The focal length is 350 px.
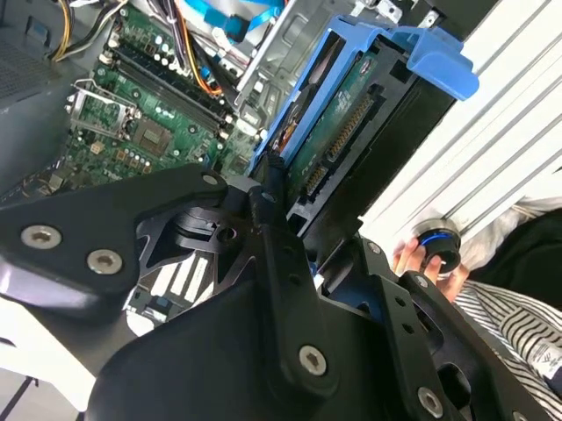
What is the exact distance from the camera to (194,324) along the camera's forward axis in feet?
0.221

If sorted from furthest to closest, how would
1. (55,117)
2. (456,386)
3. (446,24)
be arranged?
(55,117) > (446,24) > (456,386)

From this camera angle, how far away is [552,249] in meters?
0.659

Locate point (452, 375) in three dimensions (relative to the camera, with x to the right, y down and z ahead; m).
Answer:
(0.047, 0.046, 0.094)

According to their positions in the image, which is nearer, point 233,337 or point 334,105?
point 233,337

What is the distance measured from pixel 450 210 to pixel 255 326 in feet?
1.575

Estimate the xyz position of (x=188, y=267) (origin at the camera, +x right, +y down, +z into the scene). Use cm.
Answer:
(-12.9, 8.4, 49.2)

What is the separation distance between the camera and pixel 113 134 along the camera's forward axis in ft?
1.402

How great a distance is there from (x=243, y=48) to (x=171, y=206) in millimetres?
331

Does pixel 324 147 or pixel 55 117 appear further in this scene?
pixel 55 117

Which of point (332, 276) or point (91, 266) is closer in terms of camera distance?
point (91, 266)

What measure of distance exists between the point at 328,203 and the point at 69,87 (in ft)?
1.237

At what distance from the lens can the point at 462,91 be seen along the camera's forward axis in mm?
96

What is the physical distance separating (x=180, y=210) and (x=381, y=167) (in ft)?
0.213

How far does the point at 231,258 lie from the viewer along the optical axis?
0.109 meters

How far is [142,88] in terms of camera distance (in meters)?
0.395

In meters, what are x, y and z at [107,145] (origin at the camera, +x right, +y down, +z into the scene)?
(-0.220, -0.082, 0.443)

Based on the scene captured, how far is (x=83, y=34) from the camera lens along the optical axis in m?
0.380

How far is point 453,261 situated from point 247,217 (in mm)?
438

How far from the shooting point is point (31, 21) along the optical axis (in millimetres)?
378

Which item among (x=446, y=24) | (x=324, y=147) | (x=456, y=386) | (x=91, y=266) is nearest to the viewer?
(x=91, y=266)

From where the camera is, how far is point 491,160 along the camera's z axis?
443 mm

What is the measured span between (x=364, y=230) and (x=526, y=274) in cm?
42.4
